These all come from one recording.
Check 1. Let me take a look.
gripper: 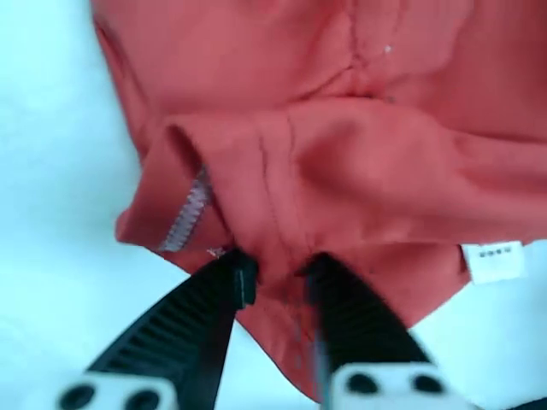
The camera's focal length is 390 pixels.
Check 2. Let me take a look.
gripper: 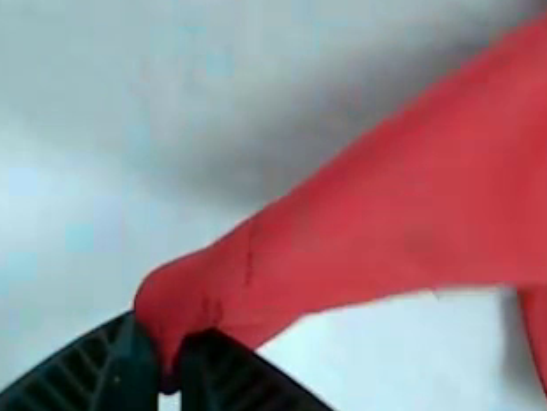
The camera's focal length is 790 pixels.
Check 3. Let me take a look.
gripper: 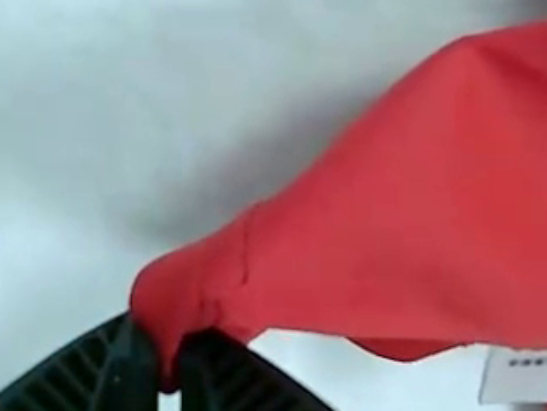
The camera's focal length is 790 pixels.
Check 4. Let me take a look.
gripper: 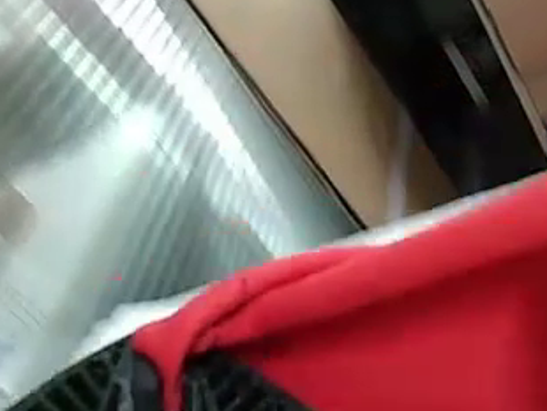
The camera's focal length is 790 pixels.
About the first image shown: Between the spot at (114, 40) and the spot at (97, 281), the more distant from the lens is the spot at (97, 281).
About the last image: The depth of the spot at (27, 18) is 1.08 meters.
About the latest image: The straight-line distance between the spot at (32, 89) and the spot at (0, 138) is 0.10 meters.
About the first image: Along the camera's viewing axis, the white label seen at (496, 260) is 0.16 meters out.
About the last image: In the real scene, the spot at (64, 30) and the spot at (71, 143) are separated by 0.17 meters, point to point.
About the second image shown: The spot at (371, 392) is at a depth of 0.22 meters.
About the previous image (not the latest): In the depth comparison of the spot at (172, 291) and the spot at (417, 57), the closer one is the spot at (172, 291).
